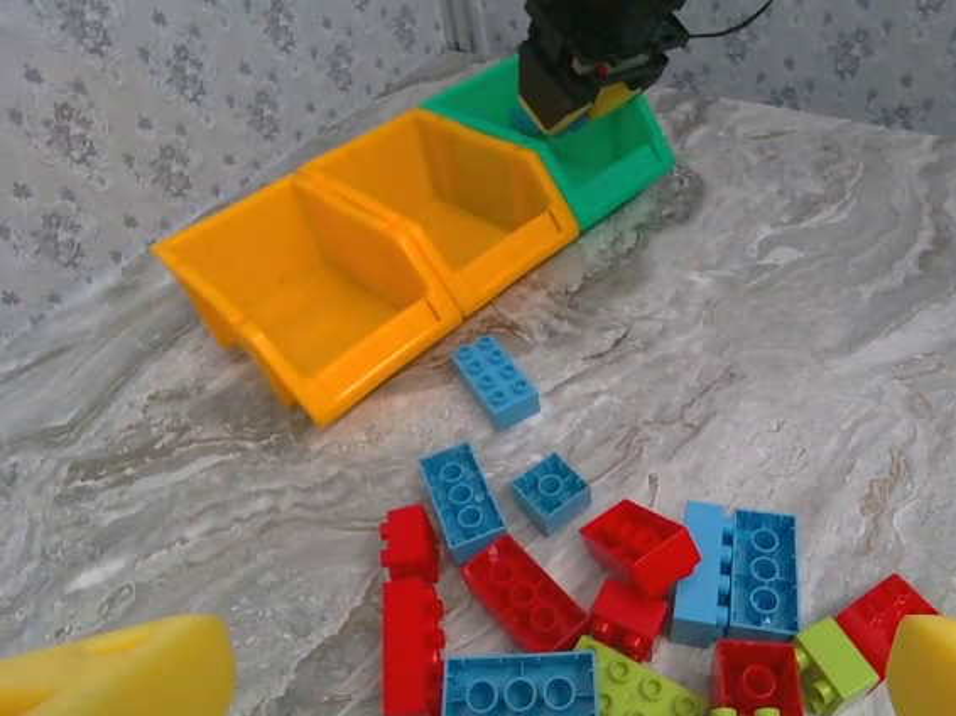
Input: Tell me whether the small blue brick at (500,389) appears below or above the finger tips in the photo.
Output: above
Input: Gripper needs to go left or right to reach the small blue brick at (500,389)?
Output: left
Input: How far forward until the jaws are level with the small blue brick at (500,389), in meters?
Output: around 0.308 m
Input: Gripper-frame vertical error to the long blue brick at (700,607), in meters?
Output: down by 0.142 m
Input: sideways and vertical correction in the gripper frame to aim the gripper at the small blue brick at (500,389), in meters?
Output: left by 0.035 m / down by 0.097 m
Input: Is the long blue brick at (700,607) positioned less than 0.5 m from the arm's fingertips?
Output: yes
